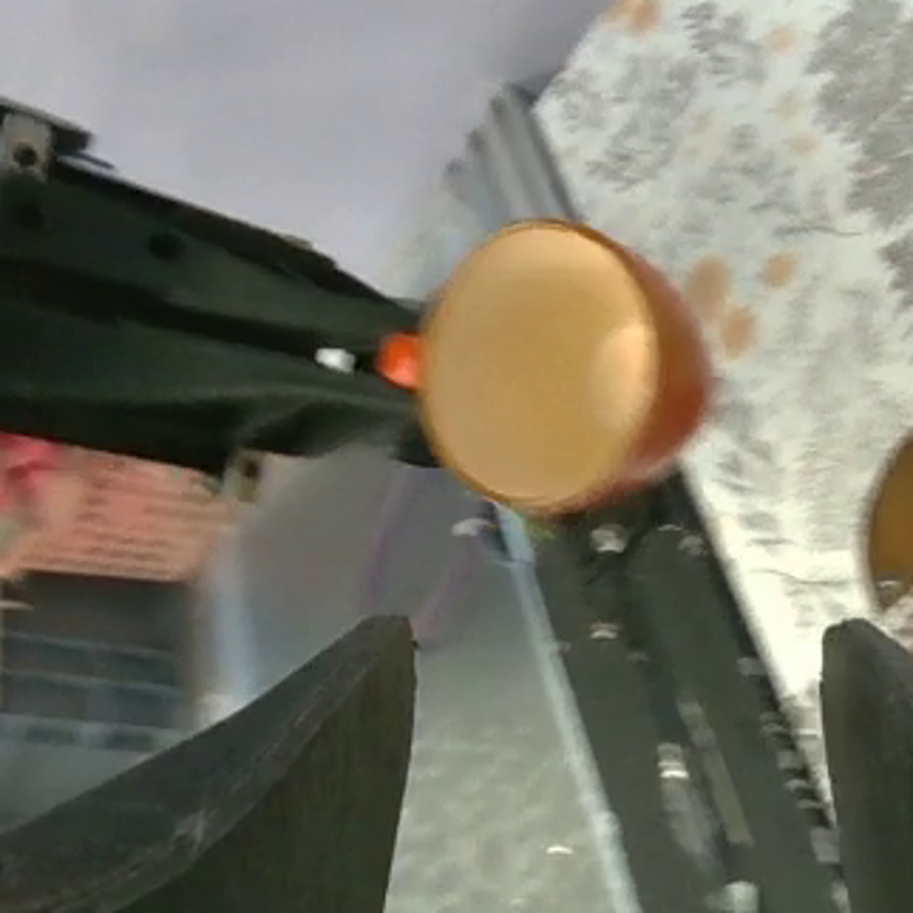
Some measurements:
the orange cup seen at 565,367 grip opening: 3 inches.
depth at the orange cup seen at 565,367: 11 inches.
